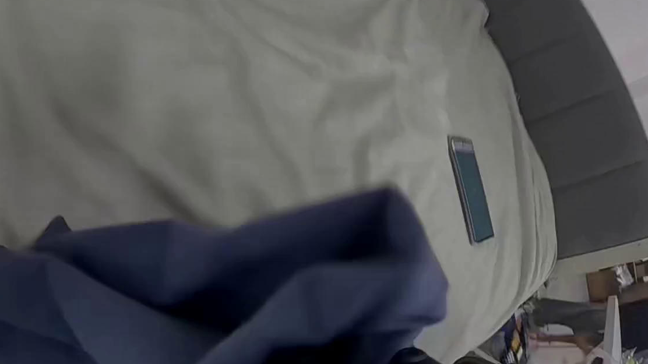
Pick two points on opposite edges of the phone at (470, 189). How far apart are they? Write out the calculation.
Actual span ≈ 16.6 cm
Opposite edges: (458, 136), (483, 240)
Span in pixels = √((483 - 458)² + (240 - 136)²) = 107 px
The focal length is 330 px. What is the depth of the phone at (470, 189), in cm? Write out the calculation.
Distance = focal length × actual span / span in pixels = 330 × 16.6 / 107 = 51.2 cm
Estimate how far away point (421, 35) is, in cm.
50.1
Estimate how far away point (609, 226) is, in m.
0.57
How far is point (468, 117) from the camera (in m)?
0.54
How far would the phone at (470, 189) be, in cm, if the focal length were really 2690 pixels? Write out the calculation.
Distance = focal length × actual span / span in pixels = 2690 × 16.6 / 107 = 417.3 cm
